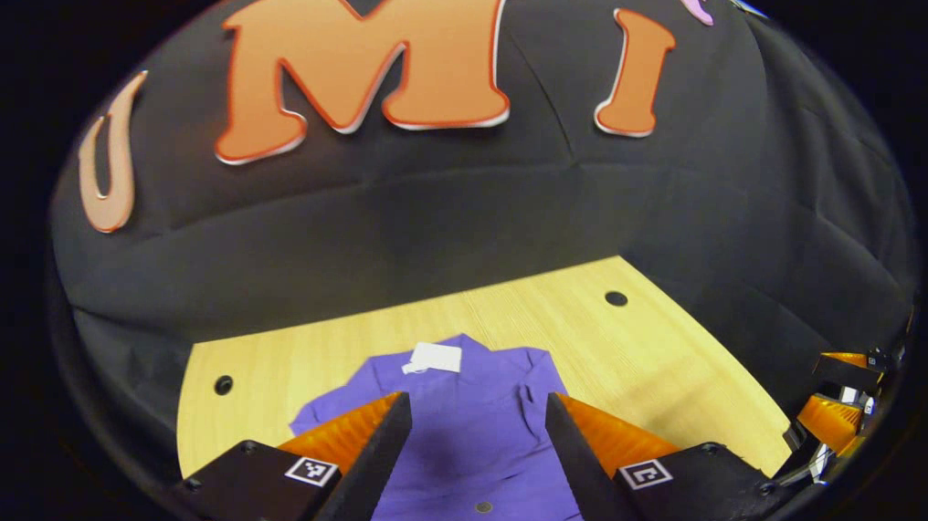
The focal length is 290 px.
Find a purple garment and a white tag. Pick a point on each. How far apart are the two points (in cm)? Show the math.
Purple garment: at (482, 458), depth: about 34.0 cm
White tag: at (435, 358), depth: about 49.9 cm
Difference across the image: about 15.2 cm
Depth difference = 49.9 - 34.0 = 15.9 cm
Straight-line distance = sqrt(difference across the image^2 + depth difference^2) = sqrt(15.2^2 + 15.9^2) = 22.0 cm
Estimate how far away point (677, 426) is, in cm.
35.8
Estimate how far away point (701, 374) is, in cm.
43.6
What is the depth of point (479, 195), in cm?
44.6
